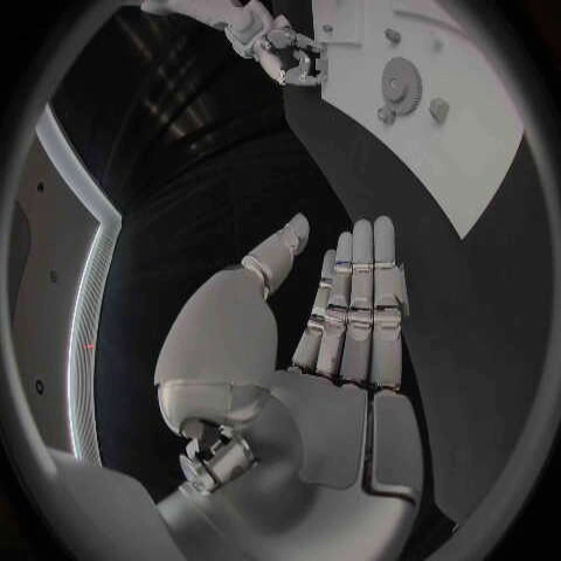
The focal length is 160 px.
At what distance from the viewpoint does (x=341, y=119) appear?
0.856 feet

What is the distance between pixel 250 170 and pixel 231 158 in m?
0.31

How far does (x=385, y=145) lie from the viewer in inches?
7.24

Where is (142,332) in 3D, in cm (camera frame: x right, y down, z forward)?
(-80.4, 23.5, 68.4)

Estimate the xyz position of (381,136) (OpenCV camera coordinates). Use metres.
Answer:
(0.149, -0.176, 0.175)

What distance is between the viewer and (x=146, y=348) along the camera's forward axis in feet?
2.11

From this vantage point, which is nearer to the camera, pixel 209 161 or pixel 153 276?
pixel 153 276

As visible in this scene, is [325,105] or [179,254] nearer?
[325,105]

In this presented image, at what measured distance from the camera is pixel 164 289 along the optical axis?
76.7 centimetres

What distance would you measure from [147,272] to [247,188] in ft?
2.67

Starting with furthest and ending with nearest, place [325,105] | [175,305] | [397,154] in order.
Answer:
[175,305]
[325,105]
[397,154]

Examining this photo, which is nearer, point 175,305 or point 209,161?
point 175,305

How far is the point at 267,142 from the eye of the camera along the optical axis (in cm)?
124.0

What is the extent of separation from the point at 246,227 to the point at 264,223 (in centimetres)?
10.4

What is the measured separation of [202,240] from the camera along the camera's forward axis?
0.86m

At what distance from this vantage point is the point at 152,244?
0.94 m

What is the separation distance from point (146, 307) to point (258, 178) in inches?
38.92

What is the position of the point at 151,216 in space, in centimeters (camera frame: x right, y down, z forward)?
(-117.6, -46.2, 110.0)

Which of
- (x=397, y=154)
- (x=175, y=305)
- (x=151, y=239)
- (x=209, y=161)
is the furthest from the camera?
(x=209, y=161)

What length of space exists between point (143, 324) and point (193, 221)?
61.1 cm

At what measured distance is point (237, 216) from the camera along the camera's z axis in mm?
884

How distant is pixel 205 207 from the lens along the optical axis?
980 mm

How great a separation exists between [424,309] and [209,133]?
1753mm
